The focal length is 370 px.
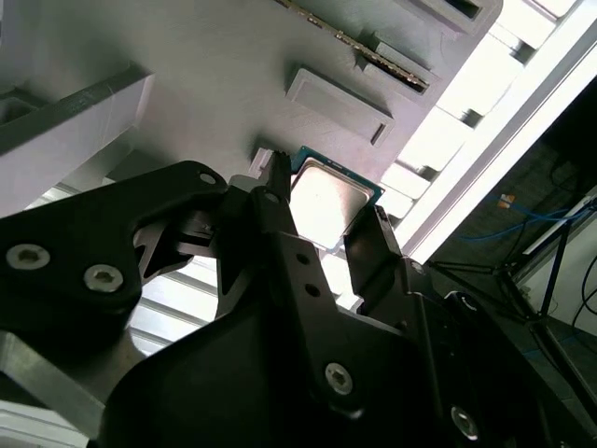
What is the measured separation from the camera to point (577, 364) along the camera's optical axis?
4.979 ft

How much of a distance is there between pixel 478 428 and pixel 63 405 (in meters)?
0.07

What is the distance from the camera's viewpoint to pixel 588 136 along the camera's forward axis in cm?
105.7

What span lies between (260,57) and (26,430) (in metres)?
0.49

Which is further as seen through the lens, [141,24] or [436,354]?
[141,24]

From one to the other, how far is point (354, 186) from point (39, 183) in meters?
0.12

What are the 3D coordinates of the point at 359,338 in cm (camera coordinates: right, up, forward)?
(1.4, -2.6, 8.3)

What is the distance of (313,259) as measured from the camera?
0.09 m

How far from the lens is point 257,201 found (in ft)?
0.36

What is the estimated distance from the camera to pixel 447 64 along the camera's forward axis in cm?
19.0

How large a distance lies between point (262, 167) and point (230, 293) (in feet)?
0.40

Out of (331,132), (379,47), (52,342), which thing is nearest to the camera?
(52,342)

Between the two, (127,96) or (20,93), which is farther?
(20,93)

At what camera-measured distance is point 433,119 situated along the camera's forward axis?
0.697ft

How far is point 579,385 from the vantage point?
0.89 meters

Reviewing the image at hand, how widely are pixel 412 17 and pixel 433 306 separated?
0.15 metres

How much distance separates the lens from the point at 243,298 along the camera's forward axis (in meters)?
0.09

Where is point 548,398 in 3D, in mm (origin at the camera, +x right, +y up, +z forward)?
(59, -42, 86)

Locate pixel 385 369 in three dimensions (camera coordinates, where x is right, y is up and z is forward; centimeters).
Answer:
(1.9, -3.1, 7.8)

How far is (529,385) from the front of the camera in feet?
0.28

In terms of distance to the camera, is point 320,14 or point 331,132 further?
point 331,132

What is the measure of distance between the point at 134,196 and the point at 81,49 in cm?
15.0

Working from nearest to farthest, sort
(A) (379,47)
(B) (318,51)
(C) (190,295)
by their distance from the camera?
1. (A) (379,47)
2. (B) (318,51)
3. (C) (190,295)
